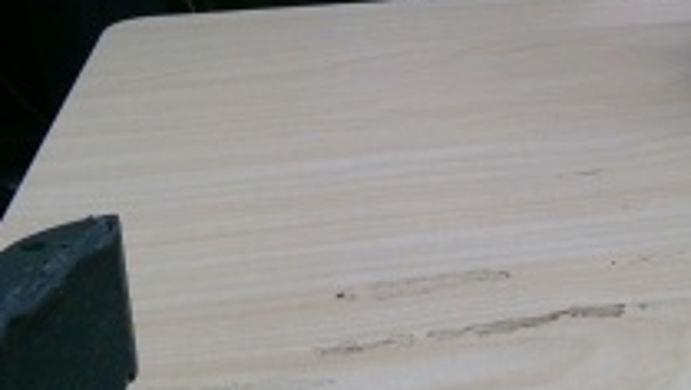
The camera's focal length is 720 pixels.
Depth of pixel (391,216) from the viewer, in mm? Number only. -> 279
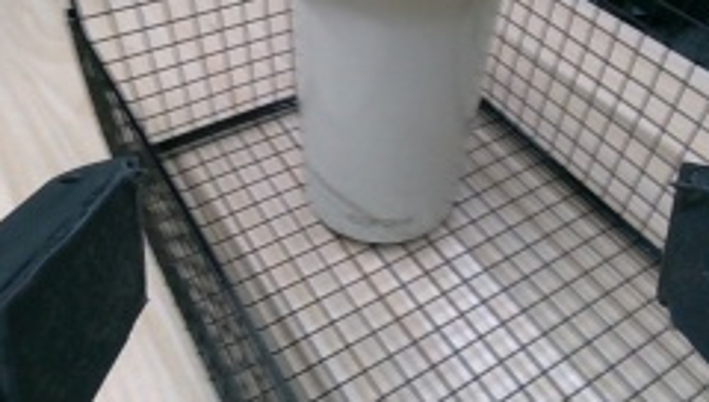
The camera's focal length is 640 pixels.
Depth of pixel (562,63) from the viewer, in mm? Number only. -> 421
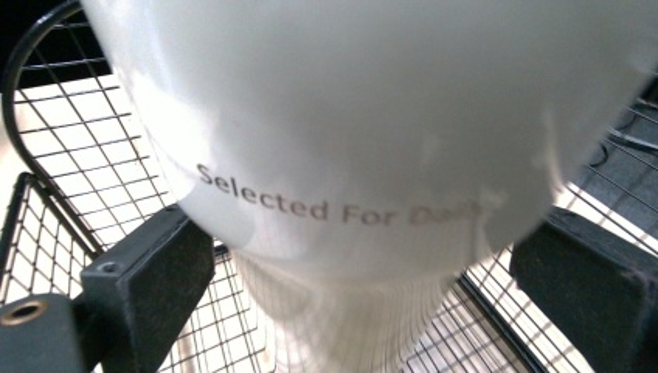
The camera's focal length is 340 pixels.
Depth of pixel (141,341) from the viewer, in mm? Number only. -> 61
